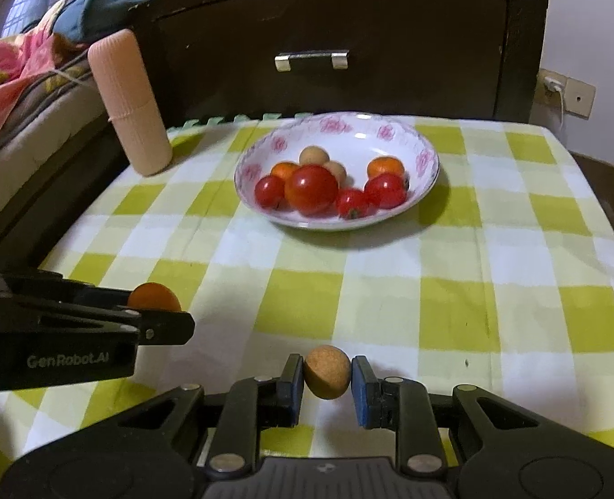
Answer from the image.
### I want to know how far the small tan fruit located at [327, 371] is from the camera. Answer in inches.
Looks like 5.0 inches.

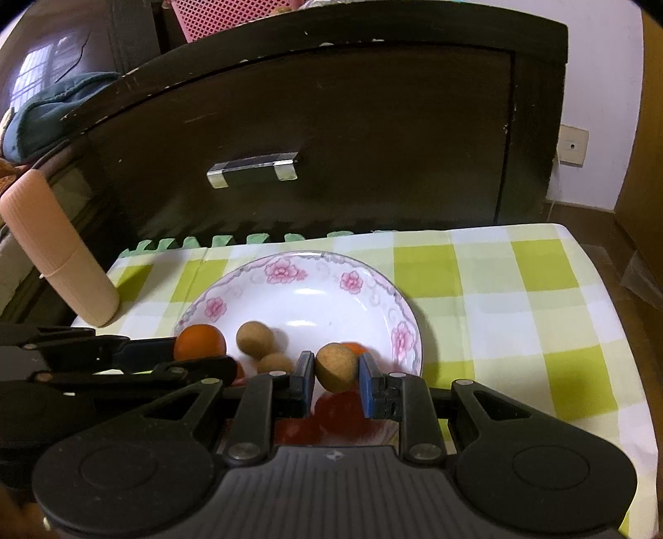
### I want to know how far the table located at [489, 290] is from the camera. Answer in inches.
Looks like 8.9 inches.

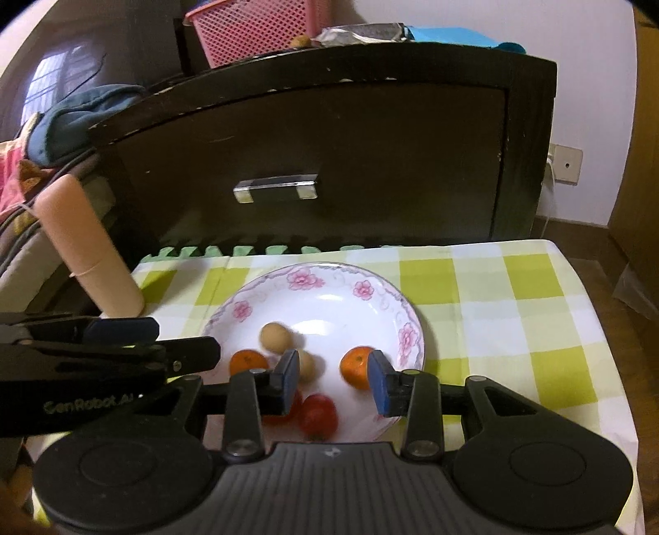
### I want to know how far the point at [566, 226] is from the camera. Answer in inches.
Looks like 24.4 inches.

